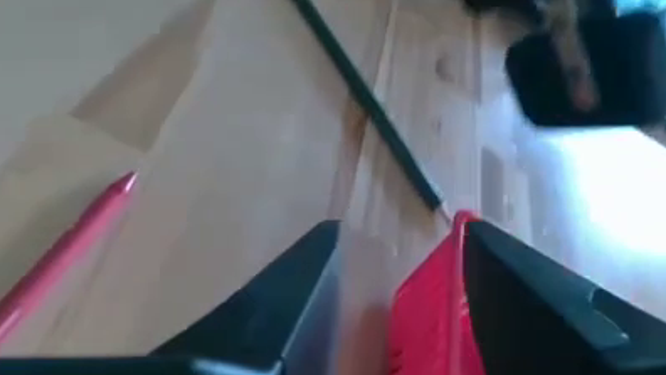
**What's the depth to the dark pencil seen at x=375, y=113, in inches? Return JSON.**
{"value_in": 12.2}

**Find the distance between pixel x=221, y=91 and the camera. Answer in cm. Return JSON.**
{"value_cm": 25.6}

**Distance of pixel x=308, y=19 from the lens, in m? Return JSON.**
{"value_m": 0.319}

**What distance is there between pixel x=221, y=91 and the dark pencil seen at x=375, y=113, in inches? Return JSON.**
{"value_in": 3.7}

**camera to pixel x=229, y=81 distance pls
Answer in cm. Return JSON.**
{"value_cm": 26.2}

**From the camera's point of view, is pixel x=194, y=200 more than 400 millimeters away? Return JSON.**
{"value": false}

